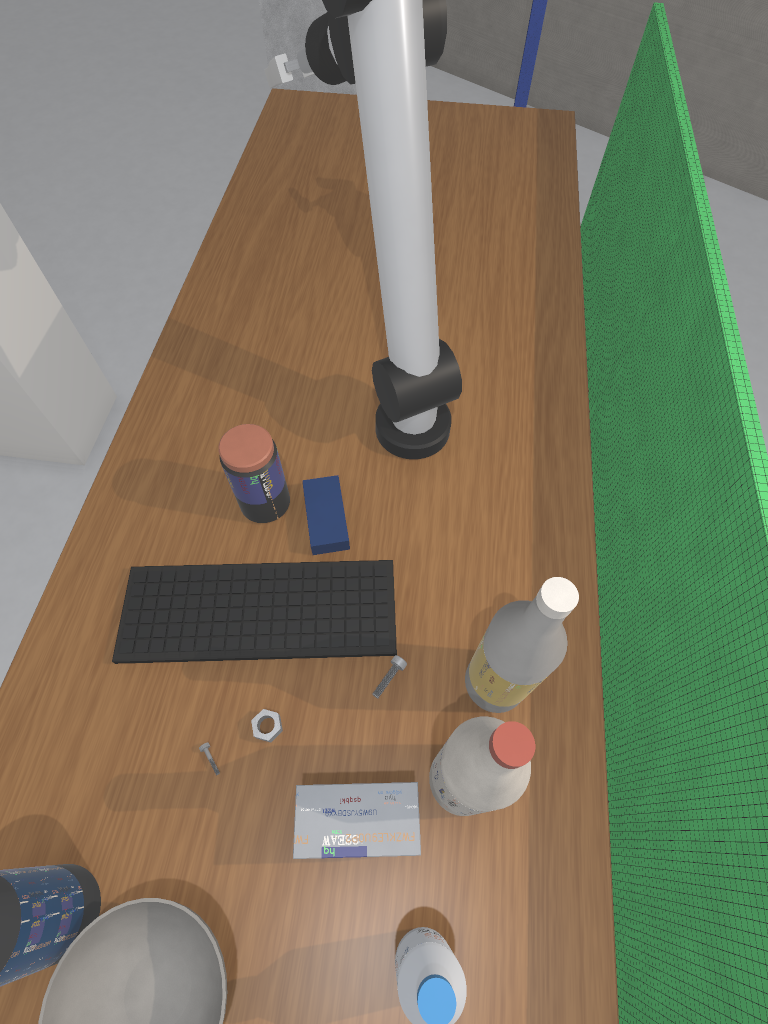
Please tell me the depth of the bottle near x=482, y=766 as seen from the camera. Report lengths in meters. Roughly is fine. 0.46 meters
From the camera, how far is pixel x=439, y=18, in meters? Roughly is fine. 0.59 meters
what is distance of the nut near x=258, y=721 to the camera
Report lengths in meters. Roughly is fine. 0.68 meters
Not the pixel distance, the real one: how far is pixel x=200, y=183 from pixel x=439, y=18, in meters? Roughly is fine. 2.40 meters
